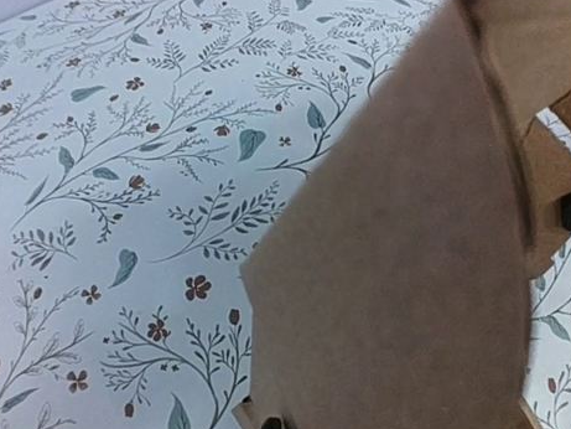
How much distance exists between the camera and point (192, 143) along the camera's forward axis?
1.028 feet

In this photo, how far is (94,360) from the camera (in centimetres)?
22.1

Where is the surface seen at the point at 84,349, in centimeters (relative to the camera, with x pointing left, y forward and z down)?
(12.0, 22.4, 7.9)

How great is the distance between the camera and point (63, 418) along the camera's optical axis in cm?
20.0

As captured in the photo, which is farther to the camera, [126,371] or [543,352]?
[543,352]

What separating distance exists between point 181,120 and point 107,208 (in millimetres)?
95

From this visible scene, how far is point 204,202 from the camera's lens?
0.285m

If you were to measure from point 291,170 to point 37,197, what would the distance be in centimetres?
19.1

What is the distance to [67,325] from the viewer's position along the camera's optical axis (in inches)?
9.05

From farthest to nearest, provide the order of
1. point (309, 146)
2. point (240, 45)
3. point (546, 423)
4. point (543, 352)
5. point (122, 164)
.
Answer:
point (240, 45), point (309, 146), point (122, 164), point (543, 352), point (546, 423)

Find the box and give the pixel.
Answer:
(410, 300)

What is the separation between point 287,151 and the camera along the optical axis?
1.038ft

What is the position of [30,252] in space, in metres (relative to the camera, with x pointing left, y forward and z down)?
(0.175, 0.252, 0.025)

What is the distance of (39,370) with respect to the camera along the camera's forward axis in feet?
0.697

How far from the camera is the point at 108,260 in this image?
0.839ft

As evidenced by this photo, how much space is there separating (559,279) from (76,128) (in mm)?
402

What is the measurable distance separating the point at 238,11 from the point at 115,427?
403 mm

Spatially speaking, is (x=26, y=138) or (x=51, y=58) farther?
(x=51, y=58)
